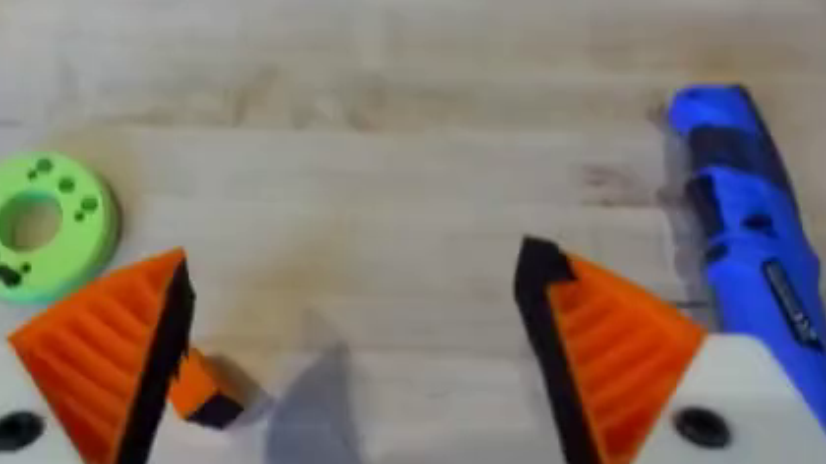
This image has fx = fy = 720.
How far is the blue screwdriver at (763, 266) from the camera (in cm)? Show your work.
Actual size ≈ 5.8 cm
Edges: (706, 280), (815, 254)
Size in pixels = √((815 − 706)² + (280 − 254)²) = 112 px
Depth = focal length × actual size ÷ size in pixels = 720 × 5.8 ÷ 112 = 37.3 cm
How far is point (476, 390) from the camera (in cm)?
39.3
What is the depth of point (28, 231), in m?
0.418
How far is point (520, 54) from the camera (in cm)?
45.8
